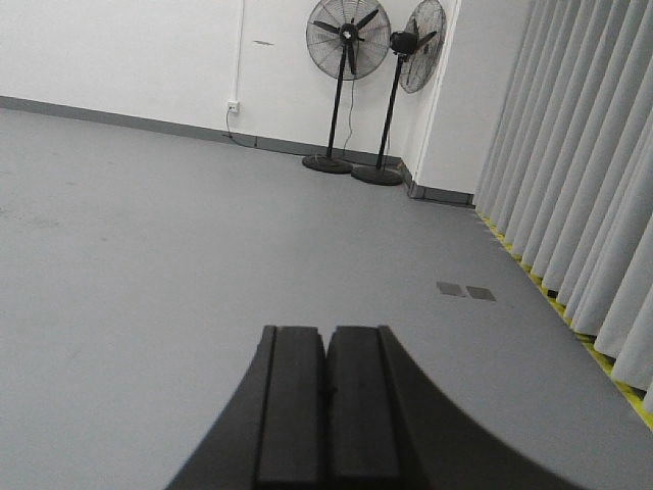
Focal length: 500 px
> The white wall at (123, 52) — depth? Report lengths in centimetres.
380.8 cm.
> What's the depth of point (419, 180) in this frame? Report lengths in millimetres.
3325 mm.
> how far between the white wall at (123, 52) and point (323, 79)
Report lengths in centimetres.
150.4 cm.
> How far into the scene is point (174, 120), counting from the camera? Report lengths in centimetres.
398.2 cm.
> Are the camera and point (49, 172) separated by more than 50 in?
Yes.
